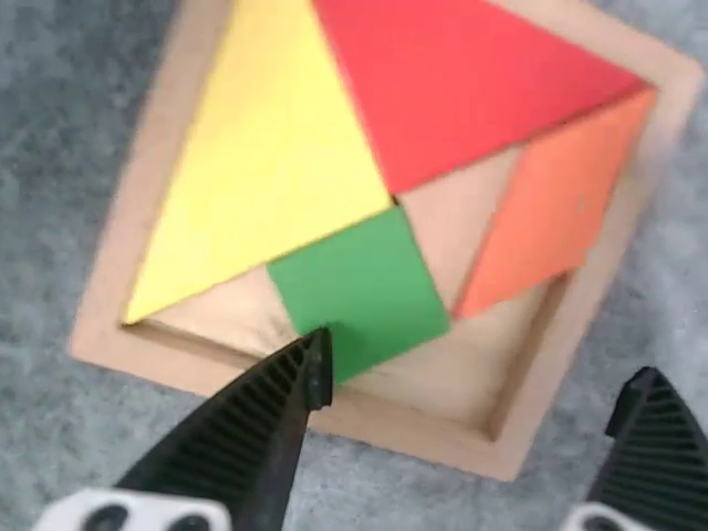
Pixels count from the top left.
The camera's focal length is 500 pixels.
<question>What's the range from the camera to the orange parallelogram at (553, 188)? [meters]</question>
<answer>0.136 meters</answer>
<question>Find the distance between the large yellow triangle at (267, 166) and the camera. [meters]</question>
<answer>0.128 meters</answer>
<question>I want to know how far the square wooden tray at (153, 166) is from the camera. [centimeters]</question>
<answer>12.4 centimeters</answer>
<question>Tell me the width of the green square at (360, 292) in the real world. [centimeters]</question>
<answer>3.9 centimeters</answer>
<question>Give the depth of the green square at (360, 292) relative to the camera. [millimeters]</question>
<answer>136 millimeters</answer>
